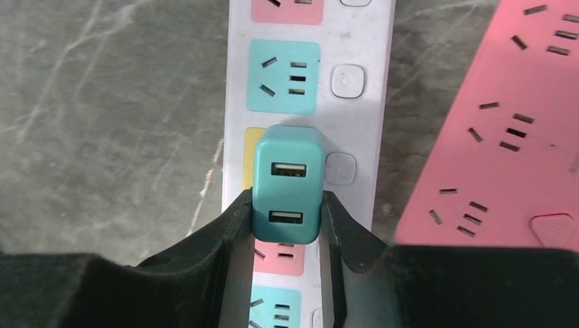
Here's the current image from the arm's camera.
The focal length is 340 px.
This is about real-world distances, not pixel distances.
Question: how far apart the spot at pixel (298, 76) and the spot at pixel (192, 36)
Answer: 11.1 centimetres.

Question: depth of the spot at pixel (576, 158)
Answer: 12.6 centimetres.

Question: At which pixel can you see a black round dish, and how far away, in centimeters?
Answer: I can't see the black round dish here.

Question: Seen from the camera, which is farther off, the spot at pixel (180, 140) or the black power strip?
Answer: This image doesn't seem to have a black power strip in it.

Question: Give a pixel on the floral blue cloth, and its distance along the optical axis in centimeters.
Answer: This image doesn't seem to have a floral blue cloth in it.

